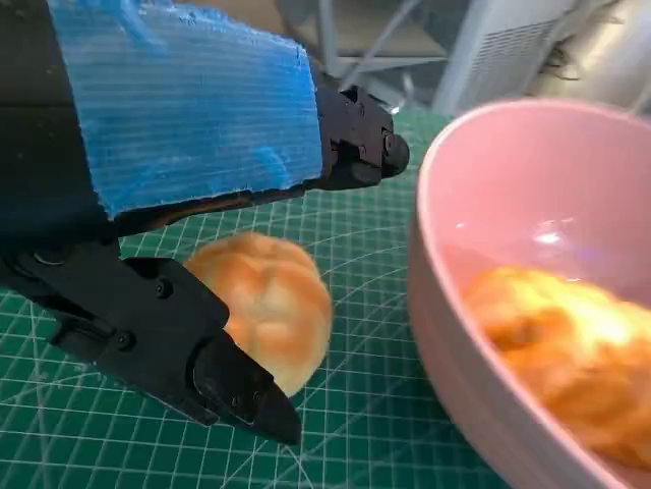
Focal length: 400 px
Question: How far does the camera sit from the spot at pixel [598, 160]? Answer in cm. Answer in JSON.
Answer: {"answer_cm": 20.7}

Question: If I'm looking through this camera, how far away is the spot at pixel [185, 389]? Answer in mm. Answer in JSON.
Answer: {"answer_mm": 82}

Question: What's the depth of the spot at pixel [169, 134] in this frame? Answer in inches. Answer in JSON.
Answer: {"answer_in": 2.4}

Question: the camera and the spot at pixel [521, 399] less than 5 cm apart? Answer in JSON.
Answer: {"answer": false}

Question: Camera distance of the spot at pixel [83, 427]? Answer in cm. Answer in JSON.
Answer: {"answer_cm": 15.8}

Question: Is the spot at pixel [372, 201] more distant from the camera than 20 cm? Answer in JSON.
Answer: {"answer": true}

